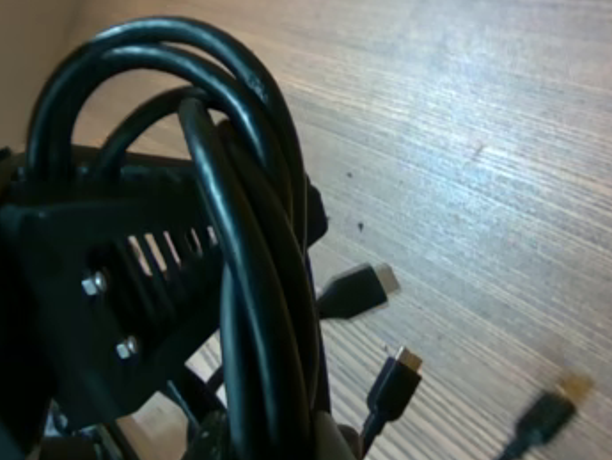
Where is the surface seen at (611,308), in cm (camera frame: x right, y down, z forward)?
(15.3, 3.9, 29.6)

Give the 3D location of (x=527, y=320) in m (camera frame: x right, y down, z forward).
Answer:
(0.121, 0.049, 0.321)

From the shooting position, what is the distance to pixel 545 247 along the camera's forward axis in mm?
323

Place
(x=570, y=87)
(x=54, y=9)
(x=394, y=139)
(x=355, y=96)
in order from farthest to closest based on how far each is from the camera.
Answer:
(x=54, y=9), (x=355, y=96), (x=394, y=139), (x=570, y=87)

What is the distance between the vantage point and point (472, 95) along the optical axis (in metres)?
0.38

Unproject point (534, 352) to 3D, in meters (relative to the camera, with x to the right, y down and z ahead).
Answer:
(0.122, 0.066, 0.315)

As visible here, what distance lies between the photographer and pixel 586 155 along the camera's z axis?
0.32 metres

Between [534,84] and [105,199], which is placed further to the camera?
[534,84]

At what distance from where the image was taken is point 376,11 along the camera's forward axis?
0.45 metres

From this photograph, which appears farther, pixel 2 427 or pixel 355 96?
pixel 355 96

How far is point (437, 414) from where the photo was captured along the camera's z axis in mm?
342

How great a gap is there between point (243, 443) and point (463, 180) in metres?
0.31

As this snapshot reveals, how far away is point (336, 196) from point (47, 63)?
644 millimetres

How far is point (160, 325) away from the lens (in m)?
0.15

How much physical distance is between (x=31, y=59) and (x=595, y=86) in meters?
0.80

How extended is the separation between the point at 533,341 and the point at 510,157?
10.9 cm

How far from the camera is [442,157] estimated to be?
0.38 m

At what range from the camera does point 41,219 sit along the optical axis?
129 mm

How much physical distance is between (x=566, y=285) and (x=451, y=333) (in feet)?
0.23

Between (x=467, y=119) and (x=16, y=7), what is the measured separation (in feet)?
2.37

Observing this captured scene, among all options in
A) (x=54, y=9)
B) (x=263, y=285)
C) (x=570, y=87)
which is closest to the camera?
(x=263, y=285)

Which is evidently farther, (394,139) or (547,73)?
(394,139)

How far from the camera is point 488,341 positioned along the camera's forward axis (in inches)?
13.07
